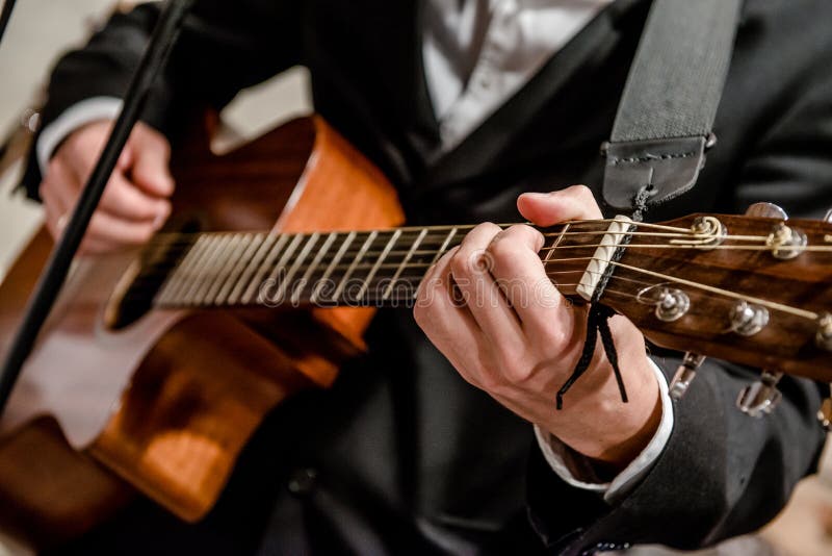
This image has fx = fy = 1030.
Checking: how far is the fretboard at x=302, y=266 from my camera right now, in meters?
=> 0.833 meters.
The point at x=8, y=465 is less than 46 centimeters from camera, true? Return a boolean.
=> False
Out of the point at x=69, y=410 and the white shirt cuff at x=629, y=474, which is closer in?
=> The white shirt cuff at x=629, y=474.
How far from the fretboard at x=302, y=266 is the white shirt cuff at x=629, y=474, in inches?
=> 12.2 inches.
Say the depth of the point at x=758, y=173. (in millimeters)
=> 767 millimeters.
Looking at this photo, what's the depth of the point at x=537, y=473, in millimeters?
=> 733 millimeters.
